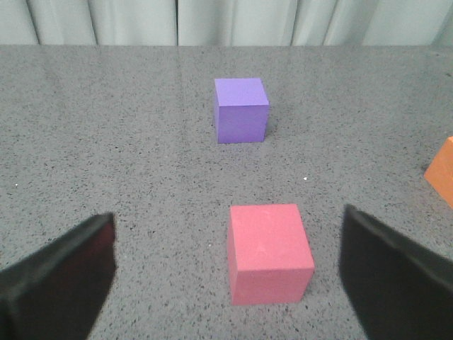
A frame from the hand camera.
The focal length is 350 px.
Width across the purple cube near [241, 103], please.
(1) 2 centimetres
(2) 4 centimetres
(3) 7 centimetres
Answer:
3
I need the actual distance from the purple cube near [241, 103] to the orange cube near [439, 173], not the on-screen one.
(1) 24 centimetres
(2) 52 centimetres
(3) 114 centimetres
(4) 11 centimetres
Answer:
1
